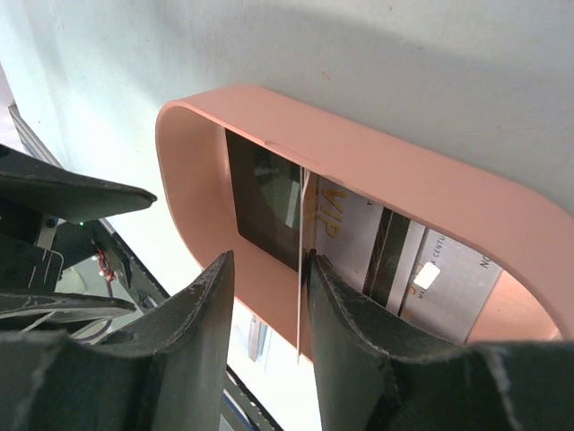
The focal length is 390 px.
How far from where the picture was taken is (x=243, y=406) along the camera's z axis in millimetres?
423

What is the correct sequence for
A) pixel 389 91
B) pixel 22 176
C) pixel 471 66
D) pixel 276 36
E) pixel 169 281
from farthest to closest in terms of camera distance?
pixel 169 281 > pixel 22 176 > pixel 276 36 > pixel 389 91 > pixel 471 66

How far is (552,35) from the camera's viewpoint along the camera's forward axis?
100 millimetres

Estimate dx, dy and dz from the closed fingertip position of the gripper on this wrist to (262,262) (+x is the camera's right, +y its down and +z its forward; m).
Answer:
(-0.007, 0.009, 0.065)

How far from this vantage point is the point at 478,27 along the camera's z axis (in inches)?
4.35

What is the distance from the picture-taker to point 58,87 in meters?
0.413

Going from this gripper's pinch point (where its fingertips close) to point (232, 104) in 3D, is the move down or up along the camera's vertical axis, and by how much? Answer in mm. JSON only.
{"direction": "up", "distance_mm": 61}

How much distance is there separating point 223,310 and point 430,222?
0.060 metres

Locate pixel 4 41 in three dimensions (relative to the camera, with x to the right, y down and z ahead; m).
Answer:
(-0.374, -0.230, 0.495)

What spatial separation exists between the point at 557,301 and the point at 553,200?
4.0 cm

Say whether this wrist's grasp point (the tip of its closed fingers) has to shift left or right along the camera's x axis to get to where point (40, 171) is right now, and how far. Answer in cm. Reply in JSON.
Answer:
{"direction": "left", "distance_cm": 12.1}

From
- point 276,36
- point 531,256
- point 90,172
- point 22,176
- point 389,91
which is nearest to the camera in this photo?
point 531,256

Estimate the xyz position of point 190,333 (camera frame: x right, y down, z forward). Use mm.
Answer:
(-19, 23, 74)

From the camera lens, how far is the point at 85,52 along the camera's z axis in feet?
1.044

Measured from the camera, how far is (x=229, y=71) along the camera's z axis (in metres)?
0.196

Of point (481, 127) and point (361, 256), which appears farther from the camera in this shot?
point (361, 256)

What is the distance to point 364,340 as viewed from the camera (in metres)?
0.071

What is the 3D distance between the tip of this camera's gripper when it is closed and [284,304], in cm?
5.2

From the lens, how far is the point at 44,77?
43.5 cm

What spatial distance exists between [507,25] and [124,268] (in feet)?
1.679

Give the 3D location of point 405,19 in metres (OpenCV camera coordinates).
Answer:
(0.038, -0.062, 0.124)

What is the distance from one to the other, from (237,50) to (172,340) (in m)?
0.154

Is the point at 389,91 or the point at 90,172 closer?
the point at 389,91

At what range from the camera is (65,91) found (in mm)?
402

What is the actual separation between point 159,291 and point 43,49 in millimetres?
293

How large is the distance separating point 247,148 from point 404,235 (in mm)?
84

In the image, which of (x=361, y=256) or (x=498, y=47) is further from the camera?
(x=361, y=256)
